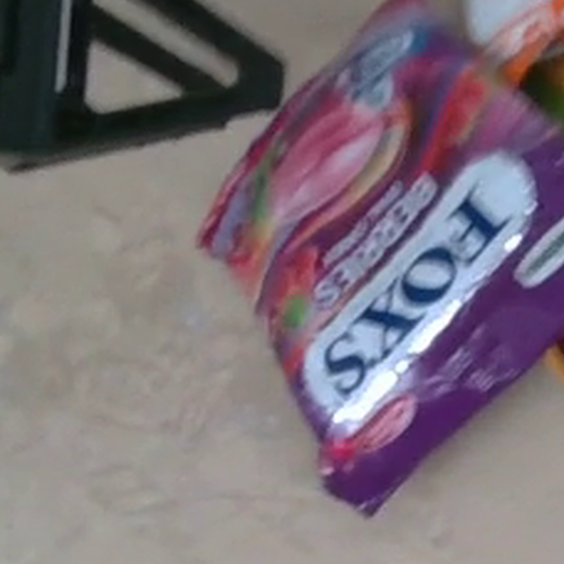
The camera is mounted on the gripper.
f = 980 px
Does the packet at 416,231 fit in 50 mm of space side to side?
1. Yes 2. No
2.
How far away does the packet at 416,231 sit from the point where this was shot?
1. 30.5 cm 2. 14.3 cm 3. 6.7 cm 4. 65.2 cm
1.
